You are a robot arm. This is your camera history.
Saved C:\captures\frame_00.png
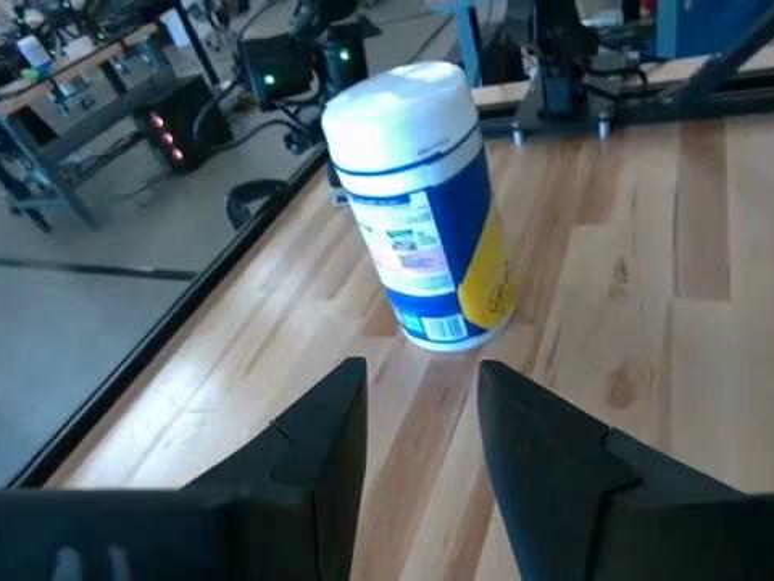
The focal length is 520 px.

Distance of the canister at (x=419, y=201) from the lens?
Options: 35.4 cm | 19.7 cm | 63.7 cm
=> 35.4 cm
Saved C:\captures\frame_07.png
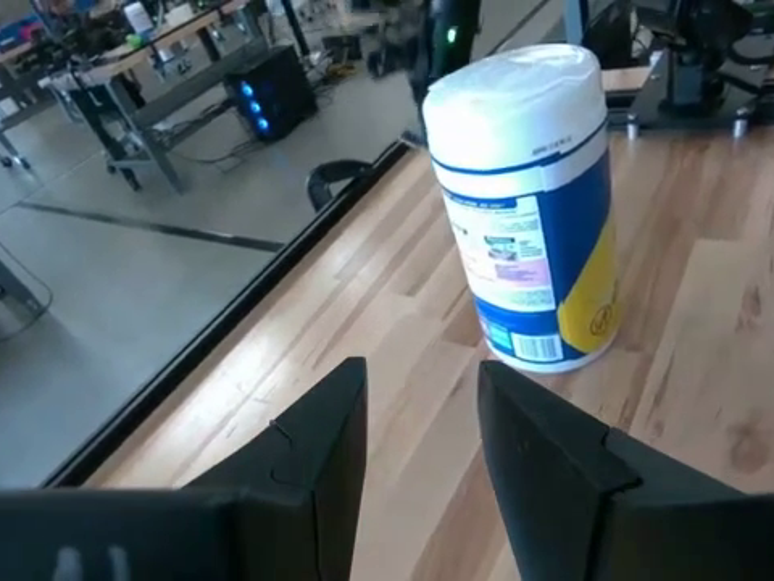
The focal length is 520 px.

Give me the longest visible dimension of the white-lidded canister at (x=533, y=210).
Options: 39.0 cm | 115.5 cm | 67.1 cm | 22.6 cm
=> 22.6 cm
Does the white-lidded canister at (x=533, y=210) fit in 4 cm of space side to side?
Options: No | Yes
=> No
